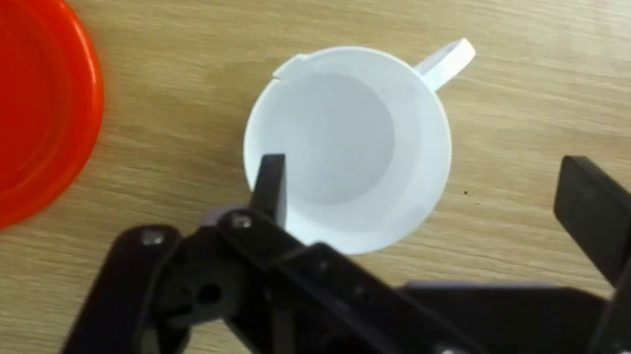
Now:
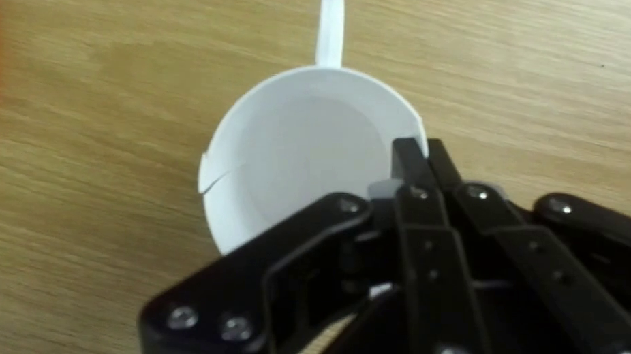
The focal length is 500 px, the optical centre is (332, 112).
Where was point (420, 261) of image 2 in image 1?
on the gripper
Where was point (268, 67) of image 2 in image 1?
hidden
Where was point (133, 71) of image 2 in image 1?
[247, 90]
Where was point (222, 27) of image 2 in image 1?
[331, 39]
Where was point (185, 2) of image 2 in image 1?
[293, 16]
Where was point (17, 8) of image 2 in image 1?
[124, 34]
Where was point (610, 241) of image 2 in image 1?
on the gripper
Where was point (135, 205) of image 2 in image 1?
hidden
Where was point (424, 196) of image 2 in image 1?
on the gripper
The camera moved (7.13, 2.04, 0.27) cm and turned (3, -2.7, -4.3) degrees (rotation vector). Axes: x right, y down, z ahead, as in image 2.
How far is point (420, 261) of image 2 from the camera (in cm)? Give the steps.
Match in image 1: it moves with the camera, so can't triangulate
Depth ≈ 9.3 cm
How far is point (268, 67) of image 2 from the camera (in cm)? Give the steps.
Match in image 1: hidden, so can't triangulate
Depth ≈ 26.1 cm
